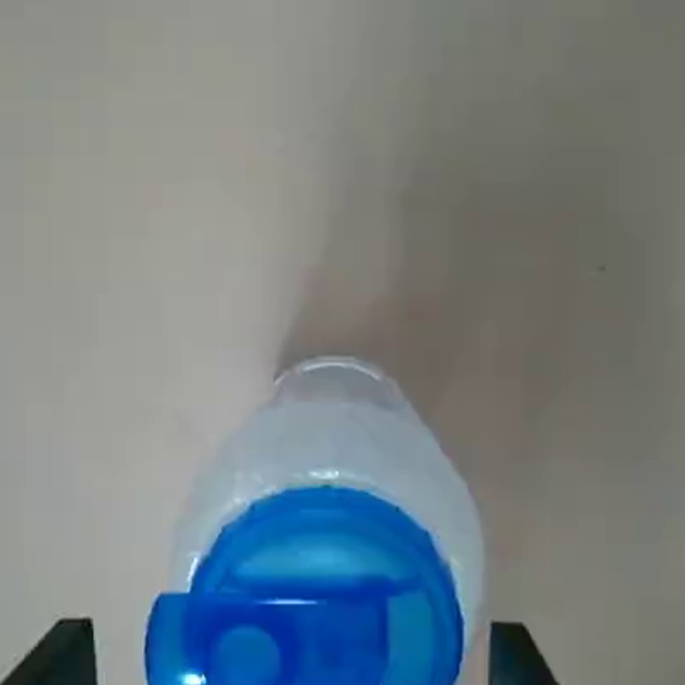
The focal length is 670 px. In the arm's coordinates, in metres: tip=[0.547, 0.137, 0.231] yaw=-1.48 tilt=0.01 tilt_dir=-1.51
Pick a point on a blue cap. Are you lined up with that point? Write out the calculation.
Blue cap: pixel (305, 642)
Going straight down, the gripper lands at: (296, 631)
Error right in the image ≈ 0.003 m
Error up in the image ≈ 0.008 m
Image right, in the arm's axes = (cos(yaw), sin(yaw)) = (cos(-1.48), sin(-1.48)) = (0.091, -0.996)
Image up, in the arm's axes = (-sin(yaw), cos(yaw)) = (0.996, 0.091)
Move = error right * image right + error up * image up = 0.003 * (0.091, -0.996) + 0.008 * (0.996, 0.091) = (0.008, -0.002) m
Goal = tip + move = (0.547, 0.137) + (0.008, -0.002) = (0.555, 0.135) m
Length of the move = sqrt(0.008^2 + (-0.002)^2) = 0.008 m
Lined up (within 0.02 m)? 0.008 < 0.02, so yes
